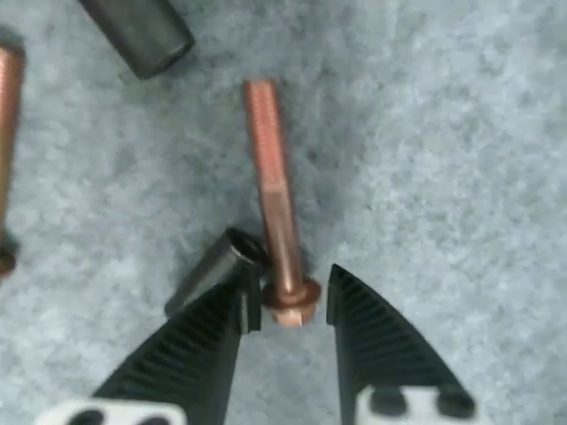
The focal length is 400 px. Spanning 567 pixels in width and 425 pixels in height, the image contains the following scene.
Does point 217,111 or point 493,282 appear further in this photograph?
point 493,282

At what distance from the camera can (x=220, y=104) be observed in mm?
121

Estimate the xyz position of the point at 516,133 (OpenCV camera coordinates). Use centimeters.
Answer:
(7.2, -2.5, 12.3)

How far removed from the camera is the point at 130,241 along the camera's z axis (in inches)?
5.44

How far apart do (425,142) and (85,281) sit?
126 millimetres

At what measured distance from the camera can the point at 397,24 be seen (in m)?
0.113

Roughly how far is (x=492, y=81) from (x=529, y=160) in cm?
2.9

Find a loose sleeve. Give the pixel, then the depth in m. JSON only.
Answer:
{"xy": [211, 270], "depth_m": 0.119}

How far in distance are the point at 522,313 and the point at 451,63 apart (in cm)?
9.4

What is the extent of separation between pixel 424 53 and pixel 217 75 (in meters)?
0.060

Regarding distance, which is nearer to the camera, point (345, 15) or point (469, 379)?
point (345, 15)

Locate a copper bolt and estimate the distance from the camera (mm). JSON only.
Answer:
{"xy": [273, 177], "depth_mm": 119}

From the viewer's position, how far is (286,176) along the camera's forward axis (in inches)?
4.77

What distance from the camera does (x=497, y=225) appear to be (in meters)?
0.134

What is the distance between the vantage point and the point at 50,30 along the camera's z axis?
0.114 meters

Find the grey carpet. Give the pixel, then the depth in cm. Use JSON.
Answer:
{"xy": [443, 177], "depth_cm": 12.8}

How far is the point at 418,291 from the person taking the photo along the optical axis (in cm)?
14.4

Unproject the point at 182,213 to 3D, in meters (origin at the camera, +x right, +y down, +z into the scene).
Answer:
(-0.033, 0.000, 0.134)

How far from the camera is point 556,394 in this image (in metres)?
0.160

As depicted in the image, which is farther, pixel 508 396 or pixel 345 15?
pixel 508 396
